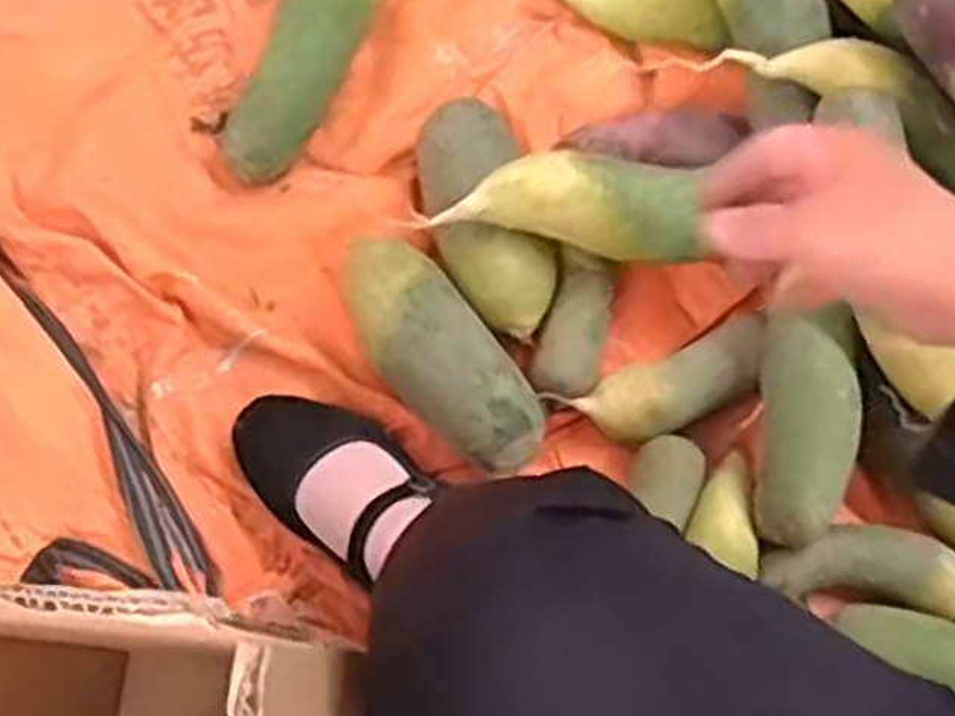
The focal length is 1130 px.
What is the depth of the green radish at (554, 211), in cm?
71.8
